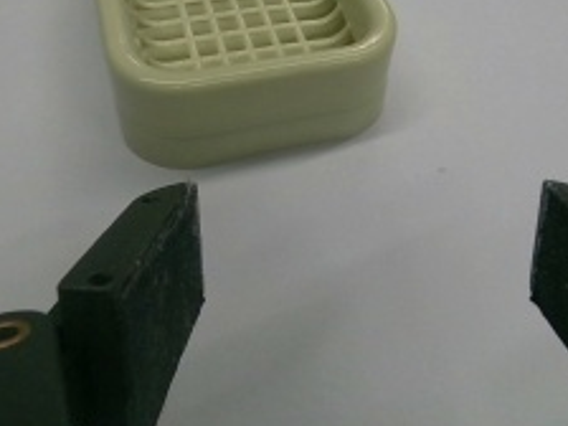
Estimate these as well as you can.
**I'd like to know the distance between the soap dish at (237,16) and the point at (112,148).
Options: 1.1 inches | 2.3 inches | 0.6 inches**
2.3 inches

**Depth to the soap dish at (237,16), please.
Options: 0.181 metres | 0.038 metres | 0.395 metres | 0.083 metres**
0.181 metres

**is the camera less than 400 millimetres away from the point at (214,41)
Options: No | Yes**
Yes

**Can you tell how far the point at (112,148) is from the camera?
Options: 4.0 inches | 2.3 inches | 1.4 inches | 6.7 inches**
6.7 inches

